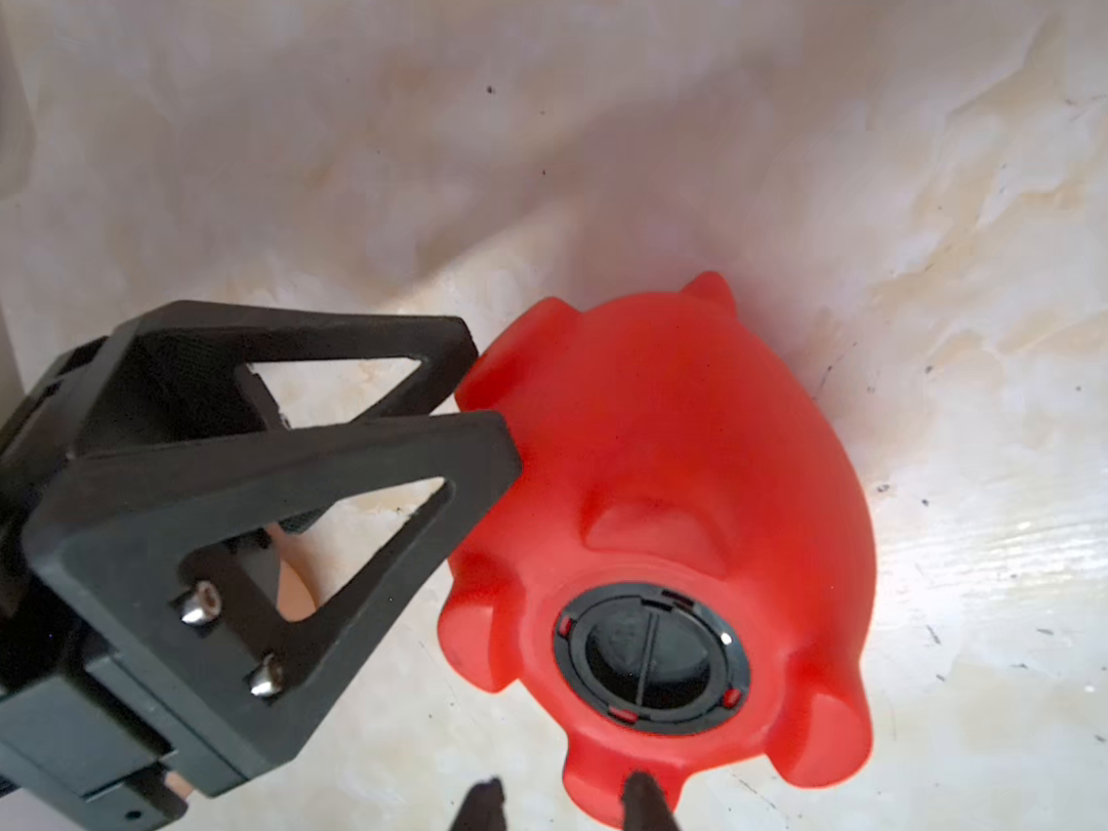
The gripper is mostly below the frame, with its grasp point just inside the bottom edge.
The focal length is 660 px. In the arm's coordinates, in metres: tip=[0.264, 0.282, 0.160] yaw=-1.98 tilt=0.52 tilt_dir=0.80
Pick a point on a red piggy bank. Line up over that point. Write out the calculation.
Red piggy bank: pixel (666, 578)
Where the gripper would land: (684, 630)
Offset right in the image ≈ -0.003 m
Offset up in the image ≈ 0.014 m
Image right, in the arm's axes = (cos(yaw), sin(yaw)) = (cos(-1.98), sin(-1.98)) = (-0.398, -0.917)
Image up, in the arm's axes = (-sin(yaw), cos(yaw)) = (0.917, -0.398)
Move = offset right × image right + offset up × image up = -0.003 × (-0.398, -0.917) + 0.014 × (0.917, -0.398) = (0.014, -0.003) m
Goal = tip + move = (0.264, 0.282) + (0.014, -0.003) = (0.278, 0.279) m
Distance to move = √(0.014² + (-0.003)²) = 0.014 m
Lined up before moving (within 0.02 m)? 0.014 < 0.02, so yes
